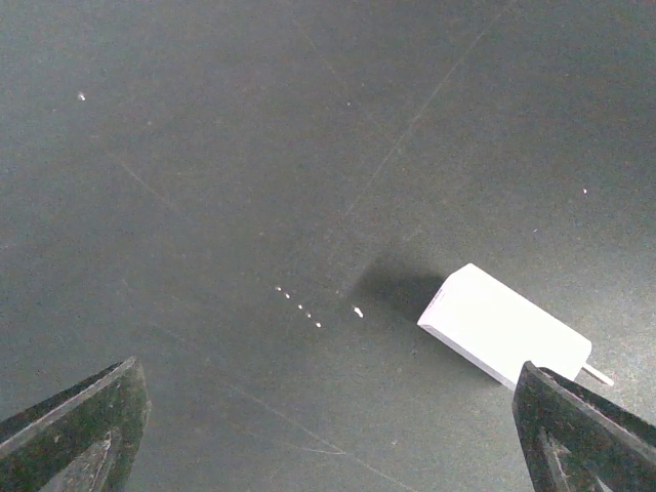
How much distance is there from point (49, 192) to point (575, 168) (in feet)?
0.94

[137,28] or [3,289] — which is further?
[137,28]

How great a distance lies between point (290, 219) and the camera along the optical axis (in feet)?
0.69

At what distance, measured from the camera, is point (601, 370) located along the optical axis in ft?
0.60

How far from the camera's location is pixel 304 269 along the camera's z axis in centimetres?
20.5

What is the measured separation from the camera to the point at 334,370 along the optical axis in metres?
0.19

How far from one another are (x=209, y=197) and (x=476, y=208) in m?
0.14

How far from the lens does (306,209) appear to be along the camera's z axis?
210 millimetres

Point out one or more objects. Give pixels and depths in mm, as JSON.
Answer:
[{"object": "small white charger", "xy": [502, 326], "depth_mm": 145}]

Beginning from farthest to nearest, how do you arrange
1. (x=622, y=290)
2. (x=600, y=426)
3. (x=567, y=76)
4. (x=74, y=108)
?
(x=74, y=108)
(x=567, y=76)
(x=622, y=290)
(x=600, y=426)

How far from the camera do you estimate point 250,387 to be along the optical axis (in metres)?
0.20

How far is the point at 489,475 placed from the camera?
0.588 feet

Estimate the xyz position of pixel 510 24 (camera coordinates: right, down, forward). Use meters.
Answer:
(0.099, -0.123, 0.218)

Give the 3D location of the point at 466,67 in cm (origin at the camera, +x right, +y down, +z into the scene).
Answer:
(7.4, -9.8, 21.6)

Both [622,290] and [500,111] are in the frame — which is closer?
[622,290]

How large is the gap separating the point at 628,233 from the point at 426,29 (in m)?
0.15

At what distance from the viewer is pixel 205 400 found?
198 millimetres

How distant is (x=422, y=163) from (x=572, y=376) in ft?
0.39
